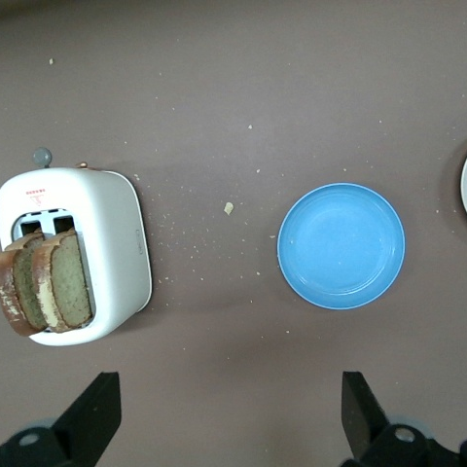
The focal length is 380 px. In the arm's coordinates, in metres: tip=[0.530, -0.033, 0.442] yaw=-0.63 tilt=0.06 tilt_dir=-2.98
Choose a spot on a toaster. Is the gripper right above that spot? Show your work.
Toaster: at (54, 199)
Spot straight below the gripper: (261, 240)
Offset right in the image ≈ -0.242 m
Offset up in the image ≈ 0.074 m
Image right, in the arm's axes = (cos(yaw), sin(yaw)) = (cos(-0.63), sin(-0.63)) = (0.808, -0.589)
Image up, in the arm's axes = (-sin(yaw), cos(yaw)) = (0.589, 0.808)
Move = offset right · image right + offset up · image up = -0.242 · (0.808, -0.589) + 0.074 · (0.589, 0.808) = (-0.152, 0.202) m
Target = tip + move = (0.530, -0.033) + (-0.152, 0.202) = (0.378, 0.169) m
Distance to move = √((-0.152)² + 0.202²) = 0.253 m
Lined up (within 0.02 m)? 0.253 ≥ 0.02, so no
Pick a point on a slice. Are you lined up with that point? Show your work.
Slice: at (16, 294)
Spot straight below the gripper: (261, 240)
Offset right in the image ≈ -0.250 m
Offset up in the image ≈ -0.022 m
Image right, in the arm's axes = (cos(yaw), sin(yaw)) = (cos(-0.63), sin(-0.63)) = (0.808, -0.589)
Image up, in the arm's axes = (-sin(yaw), cos(yaw)) = (0.589, 0.808)
Move = offset right · image right + offset up · image up = -0.250 · (0.808, -0.589) + (-0.022) · (0.589, 0.808) = (-0.215, 0.129) m
Target = tip + move = (0.530, -0.033) + (-0.215, 0.129) = (0.315, 0.096) m
Distance to move = √((-0.215)² + 0.129²) = 0.251 m
Lined up (within 0.02 m)? 0.251 ≥ 0.02, so no
